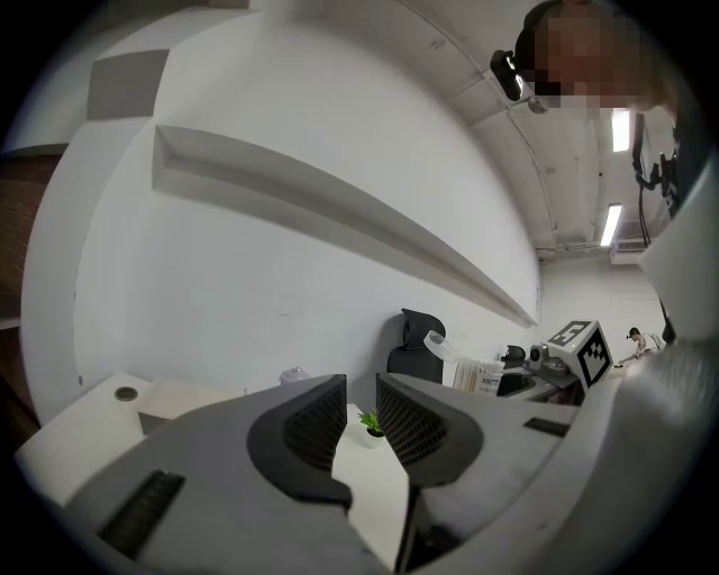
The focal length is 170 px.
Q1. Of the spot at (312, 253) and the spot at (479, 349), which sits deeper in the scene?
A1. spot at (479, 349)

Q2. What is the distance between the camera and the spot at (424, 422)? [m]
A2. 0.061

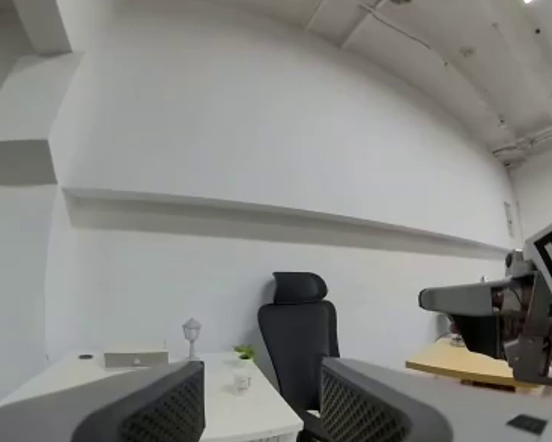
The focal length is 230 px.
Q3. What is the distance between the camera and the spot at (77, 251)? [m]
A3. 0.889

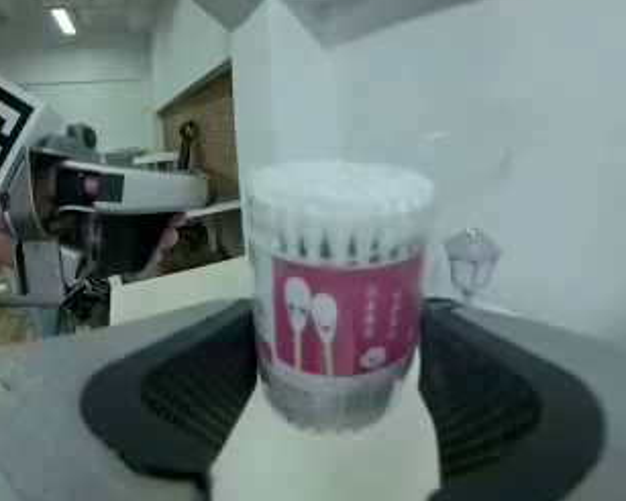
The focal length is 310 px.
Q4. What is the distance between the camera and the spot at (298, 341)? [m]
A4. 0.097

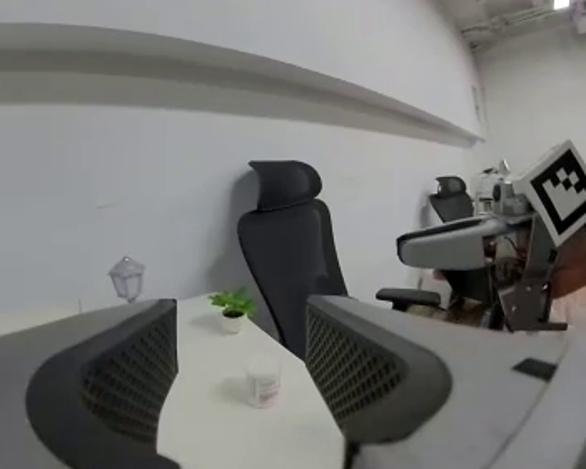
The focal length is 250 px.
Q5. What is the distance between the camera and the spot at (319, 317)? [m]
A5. 0.114

